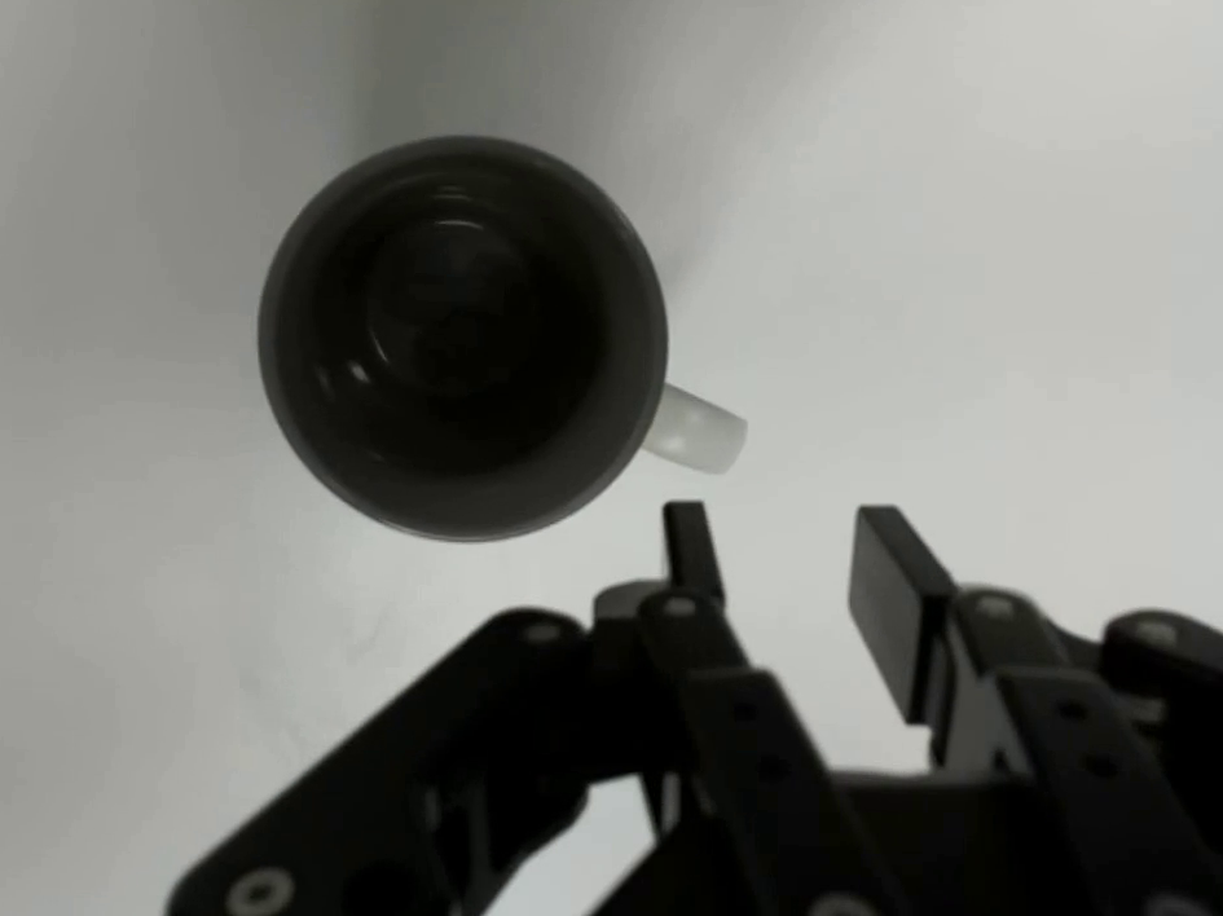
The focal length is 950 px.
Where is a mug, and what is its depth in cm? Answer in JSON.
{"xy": [465, 331], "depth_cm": 30.6}
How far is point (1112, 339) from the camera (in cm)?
36.9
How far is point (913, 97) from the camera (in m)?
0.332
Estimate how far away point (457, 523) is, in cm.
21.0
